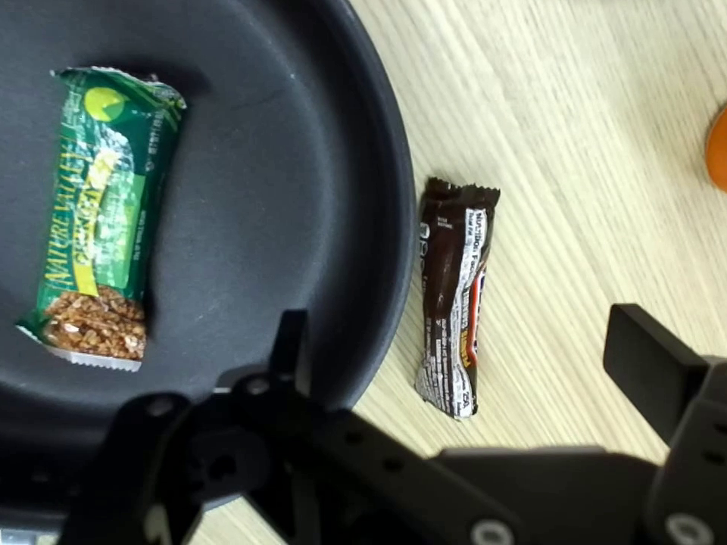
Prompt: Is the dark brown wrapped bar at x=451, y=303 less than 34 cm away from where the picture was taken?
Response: yes

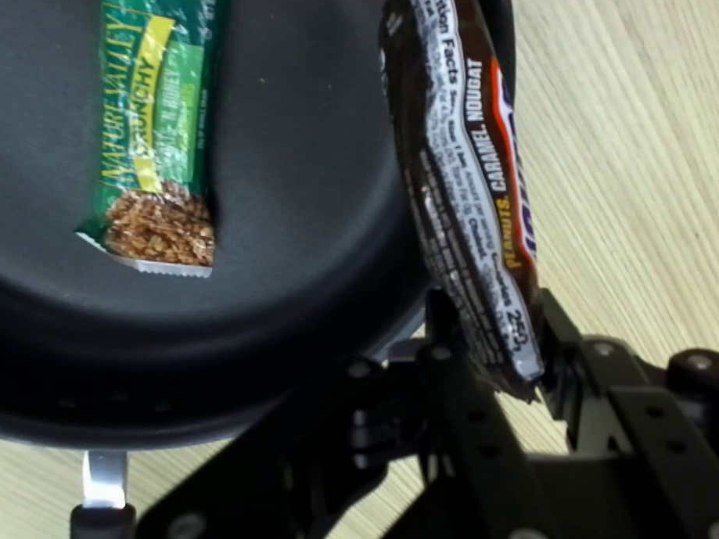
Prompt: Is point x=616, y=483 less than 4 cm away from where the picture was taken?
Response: no

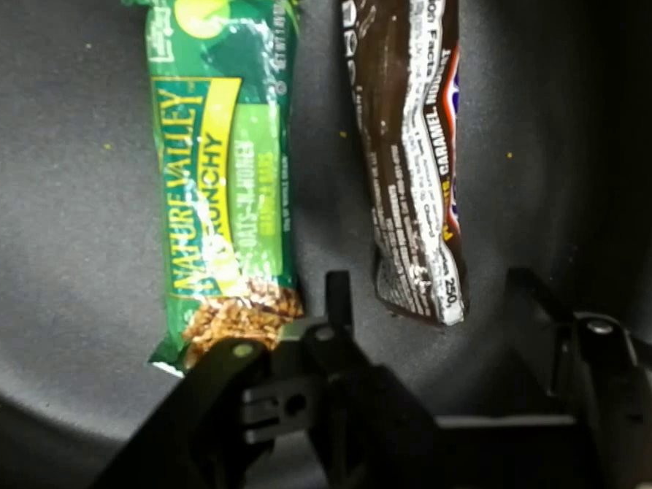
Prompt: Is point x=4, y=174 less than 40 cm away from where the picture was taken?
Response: yes

